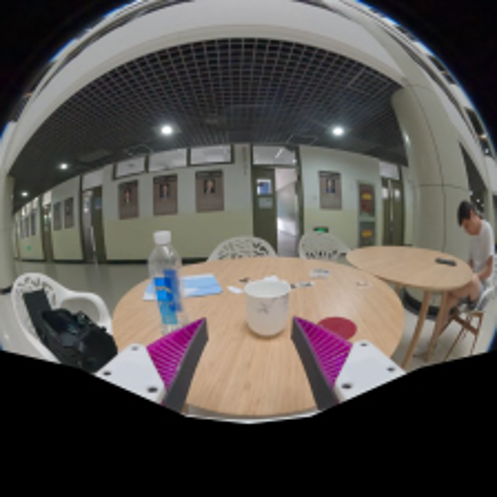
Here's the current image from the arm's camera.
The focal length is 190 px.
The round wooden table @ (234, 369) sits 28.0 cm from the camera.
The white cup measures 7.7 cm across.
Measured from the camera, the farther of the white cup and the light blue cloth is the light blue cloth.
